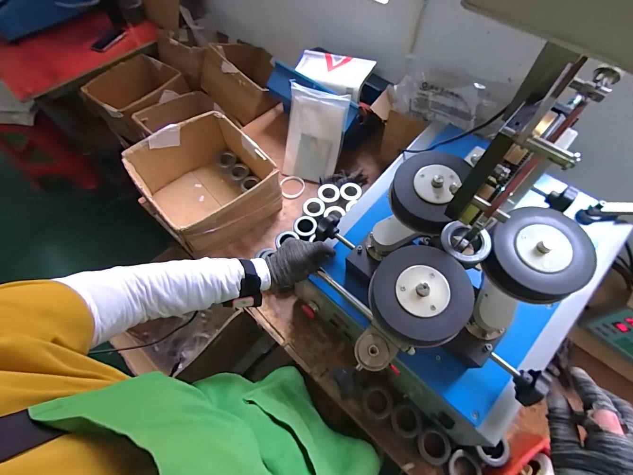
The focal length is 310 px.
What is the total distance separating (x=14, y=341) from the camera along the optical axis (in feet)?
0.778

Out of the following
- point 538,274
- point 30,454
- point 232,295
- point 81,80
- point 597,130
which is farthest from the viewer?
point 81,80

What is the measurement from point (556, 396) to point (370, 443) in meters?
0.502

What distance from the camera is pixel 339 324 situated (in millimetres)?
716

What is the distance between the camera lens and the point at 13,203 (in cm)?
162.8

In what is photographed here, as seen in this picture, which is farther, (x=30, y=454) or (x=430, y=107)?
(x=430, y=107)

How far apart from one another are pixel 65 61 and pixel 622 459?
1838 millimetres

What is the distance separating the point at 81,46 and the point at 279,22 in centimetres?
82.2

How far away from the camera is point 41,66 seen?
1.205 metres

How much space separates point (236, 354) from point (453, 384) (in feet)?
2.242

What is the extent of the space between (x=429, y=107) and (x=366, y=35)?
15.21 inches

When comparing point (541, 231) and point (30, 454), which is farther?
point (541, 231)

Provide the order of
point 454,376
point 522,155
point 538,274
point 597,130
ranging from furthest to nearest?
1. point 597,130
2. point 454,376
3. point 538,274
4. point 522,155

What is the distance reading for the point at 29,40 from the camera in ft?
4.065

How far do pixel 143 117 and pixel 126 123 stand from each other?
0.418 ft

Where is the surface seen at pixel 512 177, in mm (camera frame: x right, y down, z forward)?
(241, -74, 382)

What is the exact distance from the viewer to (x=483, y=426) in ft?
1.779

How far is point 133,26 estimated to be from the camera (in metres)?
1.304

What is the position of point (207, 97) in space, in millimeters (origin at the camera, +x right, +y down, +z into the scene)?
(-432, -556, 1230)

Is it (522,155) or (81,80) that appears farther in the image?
(81,80)

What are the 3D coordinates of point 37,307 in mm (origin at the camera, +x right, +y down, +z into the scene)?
(-251, 63, 279)

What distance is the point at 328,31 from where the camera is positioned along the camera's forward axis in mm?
1115

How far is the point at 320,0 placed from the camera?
1.001m
